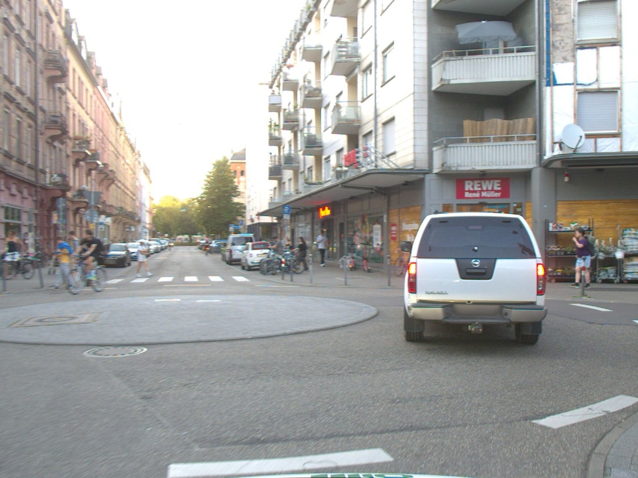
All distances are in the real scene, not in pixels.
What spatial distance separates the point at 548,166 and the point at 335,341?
548 inches

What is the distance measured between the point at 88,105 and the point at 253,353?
5387 cm

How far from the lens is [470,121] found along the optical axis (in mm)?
21172

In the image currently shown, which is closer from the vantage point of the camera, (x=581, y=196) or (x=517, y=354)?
(x=517, y=354)

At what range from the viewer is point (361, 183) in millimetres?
26079

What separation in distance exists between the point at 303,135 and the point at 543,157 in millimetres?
25745

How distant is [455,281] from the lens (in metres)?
8.01

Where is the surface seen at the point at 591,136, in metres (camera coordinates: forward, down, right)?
(20.27, -3.12, 8.63)

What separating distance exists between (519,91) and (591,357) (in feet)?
52.0

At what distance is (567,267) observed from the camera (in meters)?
20.1

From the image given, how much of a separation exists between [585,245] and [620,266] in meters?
2.91

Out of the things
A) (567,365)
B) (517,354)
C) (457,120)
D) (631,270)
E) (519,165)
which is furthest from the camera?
(457,120)

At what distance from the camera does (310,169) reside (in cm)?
4162

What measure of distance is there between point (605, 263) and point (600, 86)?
17.6ft

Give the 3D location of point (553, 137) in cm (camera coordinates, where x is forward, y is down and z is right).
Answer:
(2053, -311, 752)

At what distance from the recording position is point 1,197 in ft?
95.6

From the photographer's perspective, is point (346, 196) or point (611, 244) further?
point (346, 196)

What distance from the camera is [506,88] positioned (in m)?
21.9

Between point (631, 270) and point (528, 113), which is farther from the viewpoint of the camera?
point (528, 113)

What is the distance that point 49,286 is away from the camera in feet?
73.2

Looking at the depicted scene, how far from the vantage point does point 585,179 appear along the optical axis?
2023cm

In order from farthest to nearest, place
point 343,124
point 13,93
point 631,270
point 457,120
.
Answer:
point 13,93, point 343,124, point 457,120, point 631,270

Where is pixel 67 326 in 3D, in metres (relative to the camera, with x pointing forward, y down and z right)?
(10.48, 1.34, -4.07)
